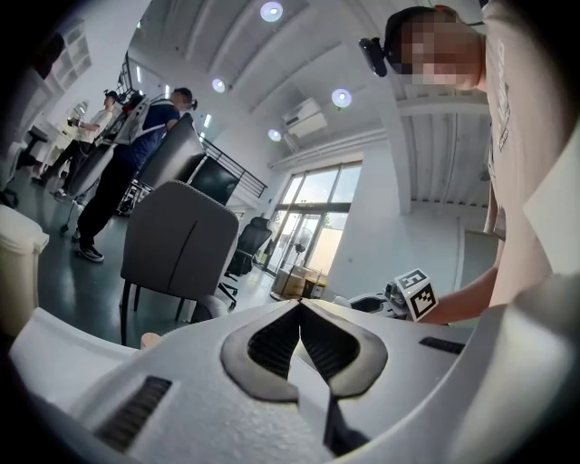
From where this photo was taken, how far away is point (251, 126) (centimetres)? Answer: It's about 492.2 cm away.
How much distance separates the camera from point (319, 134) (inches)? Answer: Close to 176.9 in.
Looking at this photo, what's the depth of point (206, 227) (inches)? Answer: I'd say 16.8 in.
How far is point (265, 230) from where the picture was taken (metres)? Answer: 1.725 m.
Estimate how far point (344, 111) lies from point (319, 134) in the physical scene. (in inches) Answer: About 53.6 in, straight-line.
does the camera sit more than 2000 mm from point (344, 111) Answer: yes
